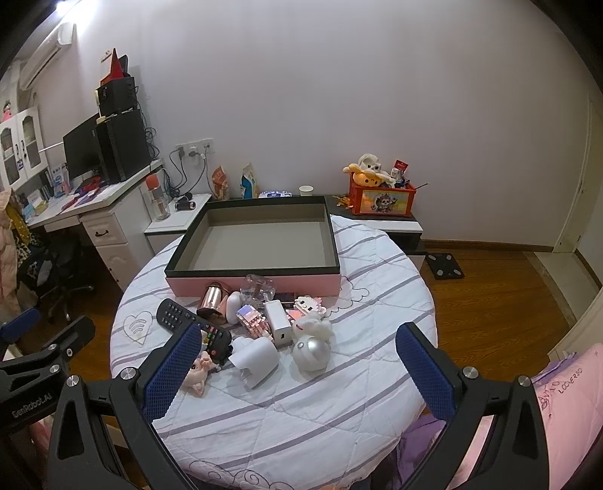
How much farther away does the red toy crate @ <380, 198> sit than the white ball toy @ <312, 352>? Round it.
33 inches

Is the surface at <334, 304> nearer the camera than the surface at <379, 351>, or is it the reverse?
The surface at <379, 351>

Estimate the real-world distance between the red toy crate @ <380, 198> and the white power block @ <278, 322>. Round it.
39 inches

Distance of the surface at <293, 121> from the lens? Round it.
43 inches

